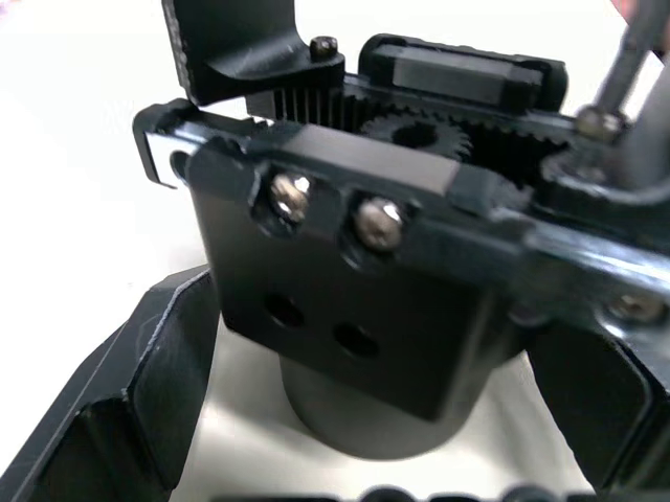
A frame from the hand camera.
- The spot at (138, 454) is how far from the camera? I need it in m. Just the number.
= 0.061
- What is the Euclidean distance between the spot at (283, 100) and the spot at (641, 156)? I need it in m. Just the number.
= 0.053
- Do you have the screw in sight? True or false?
= true
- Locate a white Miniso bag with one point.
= white Miniso bag not visible
